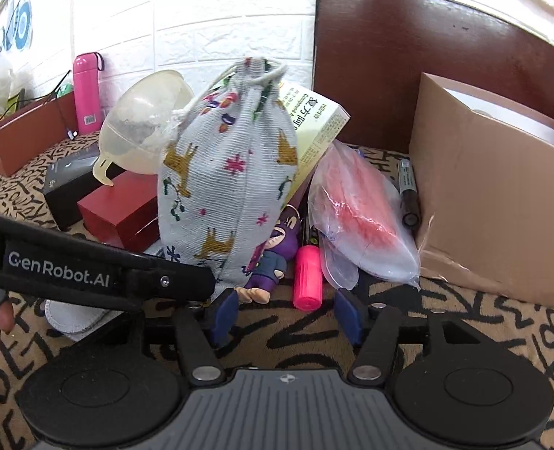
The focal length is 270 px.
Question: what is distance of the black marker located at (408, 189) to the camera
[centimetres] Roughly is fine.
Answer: 21 cm

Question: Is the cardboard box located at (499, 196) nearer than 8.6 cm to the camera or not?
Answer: no

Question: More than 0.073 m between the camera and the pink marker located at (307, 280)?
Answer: yes

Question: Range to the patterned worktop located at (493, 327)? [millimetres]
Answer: 129 mm

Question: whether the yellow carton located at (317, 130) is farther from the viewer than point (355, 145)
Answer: no

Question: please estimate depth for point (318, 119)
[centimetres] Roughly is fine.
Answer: 16 cm

